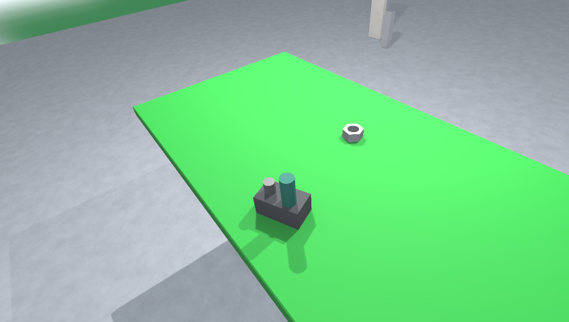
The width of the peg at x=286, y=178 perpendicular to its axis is 2.4 cm.
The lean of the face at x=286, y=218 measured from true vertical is 0 deg.
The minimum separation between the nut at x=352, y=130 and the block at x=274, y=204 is 19.9 cm.
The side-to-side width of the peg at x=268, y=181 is 2.0 cm.
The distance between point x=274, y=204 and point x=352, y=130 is 28.0 cm.
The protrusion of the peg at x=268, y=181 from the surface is 2.2 cm.
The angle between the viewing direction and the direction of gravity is 50 deg.
